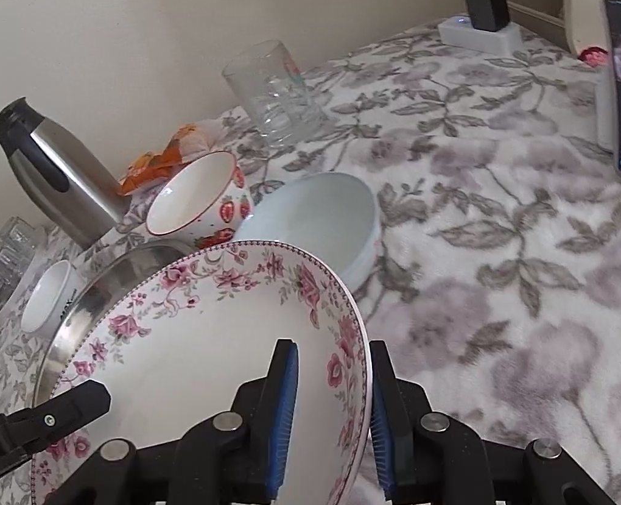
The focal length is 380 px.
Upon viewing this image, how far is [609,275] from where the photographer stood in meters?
0.180

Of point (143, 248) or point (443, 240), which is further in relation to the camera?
point (143, 248)

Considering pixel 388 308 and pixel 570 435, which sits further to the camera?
pixel 388 308

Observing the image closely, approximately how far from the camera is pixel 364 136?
15.03 inches

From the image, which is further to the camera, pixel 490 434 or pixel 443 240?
pixel 443 240

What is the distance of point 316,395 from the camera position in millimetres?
134

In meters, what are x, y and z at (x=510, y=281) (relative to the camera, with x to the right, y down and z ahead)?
(0.127, 0.019, 0.214)

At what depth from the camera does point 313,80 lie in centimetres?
53.7

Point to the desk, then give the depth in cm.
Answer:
[532, 310], 19.6 cm

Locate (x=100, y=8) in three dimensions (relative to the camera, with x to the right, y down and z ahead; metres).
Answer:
(-0.373, -0.424, 0.474)

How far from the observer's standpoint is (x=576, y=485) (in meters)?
0.050

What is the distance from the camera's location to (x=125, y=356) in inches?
7.46

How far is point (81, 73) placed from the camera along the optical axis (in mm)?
551

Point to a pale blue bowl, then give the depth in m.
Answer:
[319, 212], 0.289 m

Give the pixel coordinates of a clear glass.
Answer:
[273,97]

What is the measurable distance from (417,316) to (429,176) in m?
0.130

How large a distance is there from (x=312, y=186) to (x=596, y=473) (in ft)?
0.897

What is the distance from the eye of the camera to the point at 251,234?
28.8cm

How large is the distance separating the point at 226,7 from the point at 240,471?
2.142 ft
